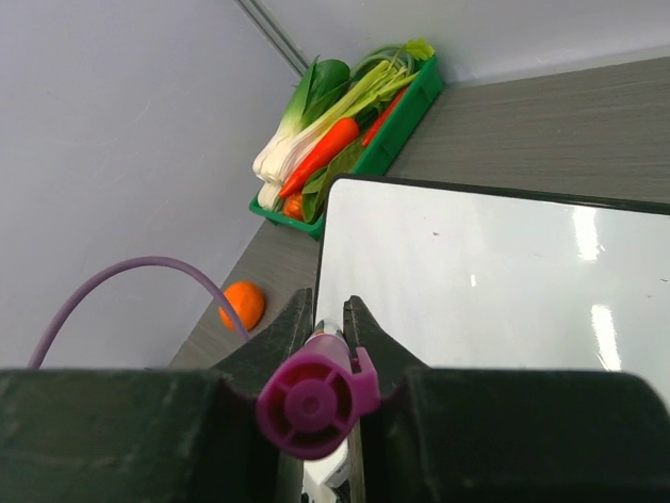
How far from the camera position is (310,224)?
0.664m

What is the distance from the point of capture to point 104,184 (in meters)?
0.745

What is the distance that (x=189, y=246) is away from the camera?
856 mm

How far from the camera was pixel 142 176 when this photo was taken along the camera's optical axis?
0.779 meters

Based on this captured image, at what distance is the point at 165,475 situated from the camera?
3.0 centimetres

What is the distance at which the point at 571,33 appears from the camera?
1.829ft

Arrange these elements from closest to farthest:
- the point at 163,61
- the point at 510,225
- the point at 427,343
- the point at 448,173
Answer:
1. the point at 510,225
2. the point at 427,343
3. the point at 448,173
4. the point at 163,61

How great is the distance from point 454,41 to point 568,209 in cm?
52.8

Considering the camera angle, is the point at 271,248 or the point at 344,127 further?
the point at 271,248

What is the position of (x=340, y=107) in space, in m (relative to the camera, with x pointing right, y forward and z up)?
(0.009, 0.706, 0.245)

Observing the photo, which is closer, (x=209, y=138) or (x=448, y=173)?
(x=448, y=173)

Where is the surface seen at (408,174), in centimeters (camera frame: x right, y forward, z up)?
(11.6, 65.9, 12.2)

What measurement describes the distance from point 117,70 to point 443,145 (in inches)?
22.70

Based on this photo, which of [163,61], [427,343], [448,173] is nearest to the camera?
[427,343]

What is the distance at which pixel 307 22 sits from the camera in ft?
2.682

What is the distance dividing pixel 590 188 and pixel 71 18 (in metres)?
0.805

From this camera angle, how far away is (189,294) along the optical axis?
2.866 ft

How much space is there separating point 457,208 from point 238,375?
0.259 metres

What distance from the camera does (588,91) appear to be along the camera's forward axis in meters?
0.523

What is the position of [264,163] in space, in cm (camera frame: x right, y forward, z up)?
(-11.9, 70.7, 14.9)

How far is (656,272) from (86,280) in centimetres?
82.4

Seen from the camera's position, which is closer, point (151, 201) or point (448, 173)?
point (448, 173)

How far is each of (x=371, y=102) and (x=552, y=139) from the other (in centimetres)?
29.5
